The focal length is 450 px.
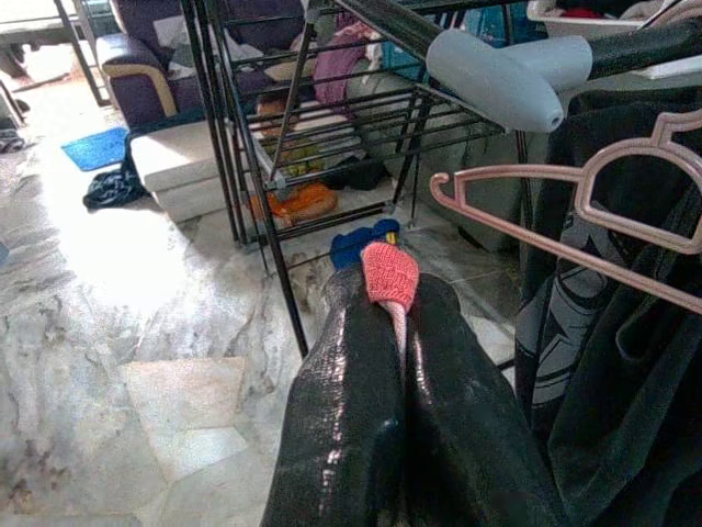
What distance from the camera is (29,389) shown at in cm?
107.0

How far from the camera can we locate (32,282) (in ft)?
4.55

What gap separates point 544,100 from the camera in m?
0.18

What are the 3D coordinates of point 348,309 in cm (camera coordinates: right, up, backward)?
(-0.1, -0.8, -7.5)

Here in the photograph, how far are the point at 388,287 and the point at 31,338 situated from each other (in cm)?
144.4

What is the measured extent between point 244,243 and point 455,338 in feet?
4.55

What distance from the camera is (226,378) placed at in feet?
3.53

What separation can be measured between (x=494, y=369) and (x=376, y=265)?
2.7cm

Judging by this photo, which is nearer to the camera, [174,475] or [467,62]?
[467,62]

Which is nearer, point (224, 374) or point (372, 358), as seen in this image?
point (372, 358)

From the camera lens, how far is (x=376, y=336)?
0.226ft

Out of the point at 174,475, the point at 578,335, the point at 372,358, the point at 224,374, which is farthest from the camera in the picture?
the point at 224,374

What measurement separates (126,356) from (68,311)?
298 mm

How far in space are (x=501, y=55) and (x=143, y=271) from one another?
4.664ft

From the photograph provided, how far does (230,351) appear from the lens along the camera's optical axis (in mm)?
1140

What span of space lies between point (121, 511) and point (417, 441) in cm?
101.3

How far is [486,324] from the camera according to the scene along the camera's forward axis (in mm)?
1179

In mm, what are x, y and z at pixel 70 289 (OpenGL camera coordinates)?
(-872, -79, -1356)

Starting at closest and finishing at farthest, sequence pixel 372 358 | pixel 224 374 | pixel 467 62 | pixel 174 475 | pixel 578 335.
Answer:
pixel 372 358 → pixel 467 62 → pixel 578 335 → pixel 174 475 → pixel 224 374

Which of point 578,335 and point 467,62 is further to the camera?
point 578,335

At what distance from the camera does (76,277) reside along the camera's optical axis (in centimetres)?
140.4

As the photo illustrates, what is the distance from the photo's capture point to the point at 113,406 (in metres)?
1.02

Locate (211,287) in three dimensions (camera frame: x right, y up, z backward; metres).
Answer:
(-0.436, -0.071, -1.342)
